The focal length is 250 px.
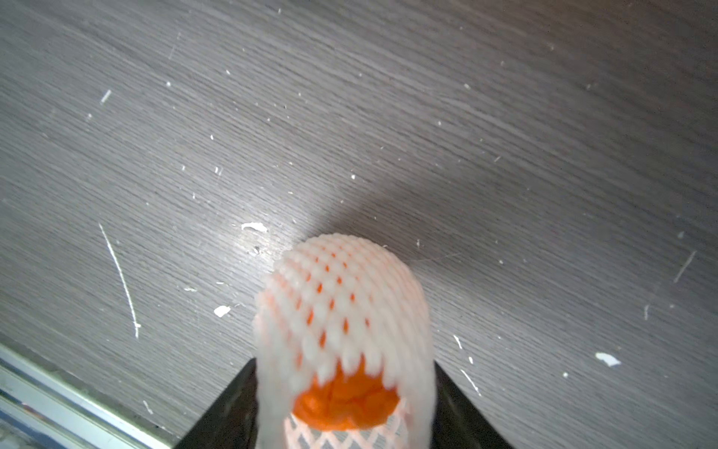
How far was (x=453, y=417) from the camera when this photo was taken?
0.214ft

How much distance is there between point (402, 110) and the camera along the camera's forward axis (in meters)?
0.125

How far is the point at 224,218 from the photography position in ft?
0.496

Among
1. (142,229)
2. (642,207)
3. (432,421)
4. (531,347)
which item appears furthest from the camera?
(142,229)

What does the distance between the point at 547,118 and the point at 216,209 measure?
179 mm

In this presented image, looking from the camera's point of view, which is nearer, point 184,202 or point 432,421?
point 432,421

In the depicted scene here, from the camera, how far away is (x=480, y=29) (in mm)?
114

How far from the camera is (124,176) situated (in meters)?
0.156

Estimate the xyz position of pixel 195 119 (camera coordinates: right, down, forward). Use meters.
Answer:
(-0.084, -0.056, 0.142)

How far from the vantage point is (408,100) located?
12.4 cm

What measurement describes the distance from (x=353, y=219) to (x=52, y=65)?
196 millimetres

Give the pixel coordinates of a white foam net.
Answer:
(341, 307)

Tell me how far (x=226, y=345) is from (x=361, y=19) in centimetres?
19.6

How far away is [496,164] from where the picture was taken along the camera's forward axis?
12.4cm

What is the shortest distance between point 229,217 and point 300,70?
86mm

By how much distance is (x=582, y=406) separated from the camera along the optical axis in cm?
14.3

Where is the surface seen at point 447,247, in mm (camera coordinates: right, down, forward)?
(55, 11, 136)

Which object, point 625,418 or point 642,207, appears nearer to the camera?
point 642,207
